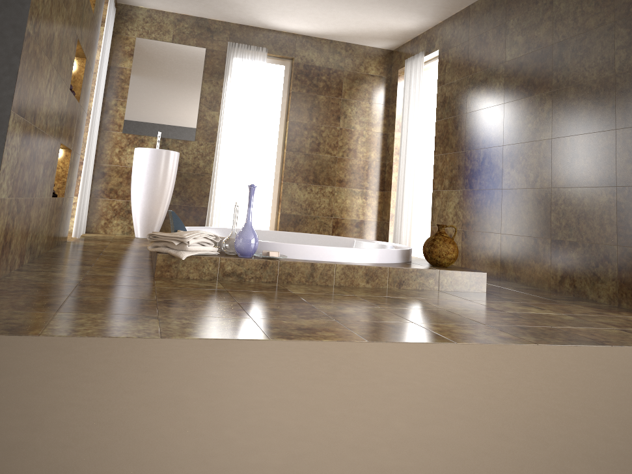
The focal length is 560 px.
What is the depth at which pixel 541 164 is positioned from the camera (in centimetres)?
415

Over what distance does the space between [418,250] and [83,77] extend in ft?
13.5

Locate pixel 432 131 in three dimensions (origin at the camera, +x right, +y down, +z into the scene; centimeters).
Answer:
(139, -123, 660)

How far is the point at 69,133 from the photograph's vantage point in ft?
12.9

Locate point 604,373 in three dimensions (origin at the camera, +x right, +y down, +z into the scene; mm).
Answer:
(880, 402, 1846)

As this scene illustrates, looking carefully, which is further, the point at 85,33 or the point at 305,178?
the point at 305,178

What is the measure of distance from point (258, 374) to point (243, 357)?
0.53 feet

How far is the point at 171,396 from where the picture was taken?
4.26 ft

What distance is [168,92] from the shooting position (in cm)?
606

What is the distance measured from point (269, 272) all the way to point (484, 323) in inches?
48.0

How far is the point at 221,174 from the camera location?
626 cm

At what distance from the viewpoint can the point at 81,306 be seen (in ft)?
7.04

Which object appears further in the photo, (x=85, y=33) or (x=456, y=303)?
(x=85, y=33)

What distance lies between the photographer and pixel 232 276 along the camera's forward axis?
3.19m

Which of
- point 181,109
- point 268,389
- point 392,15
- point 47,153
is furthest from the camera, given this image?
point 181,109

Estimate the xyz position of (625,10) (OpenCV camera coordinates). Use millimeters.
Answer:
(1975, -1416, 3353)

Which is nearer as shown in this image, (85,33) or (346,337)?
(346,337)

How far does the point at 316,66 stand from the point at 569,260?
382cm

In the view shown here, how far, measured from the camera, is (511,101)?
14.7ft

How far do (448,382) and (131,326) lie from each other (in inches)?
39.0

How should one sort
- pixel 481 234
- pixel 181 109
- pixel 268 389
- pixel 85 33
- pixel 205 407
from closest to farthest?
pixel 205 407 < pixel 268 389 < pixel 85 33 < pixel 481 234 < pixel 181 109

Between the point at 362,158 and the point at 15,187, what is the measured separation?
4676 mm

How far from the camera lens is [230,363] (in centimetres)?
159
